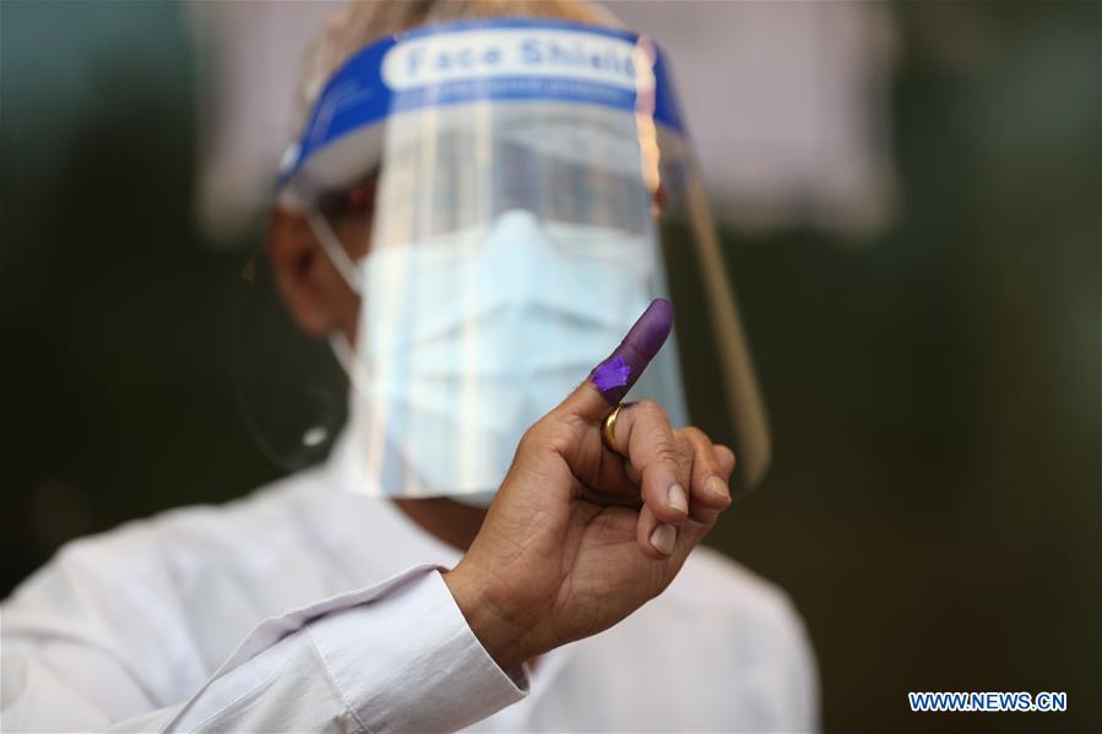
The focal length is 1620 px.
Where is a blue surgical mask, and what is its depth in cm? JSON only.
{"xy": [488, 344], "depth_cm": 74.6}
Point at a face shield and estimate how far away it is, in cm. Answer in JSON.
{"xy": [510, 246], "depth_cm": 75.8}
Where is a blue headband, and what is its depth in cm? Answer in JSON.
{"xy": [487, 74], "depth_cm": 77.5}
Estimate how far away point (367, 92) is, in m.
0.80
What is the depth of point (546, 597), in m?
0.61
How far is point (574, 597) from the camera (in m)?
0.62
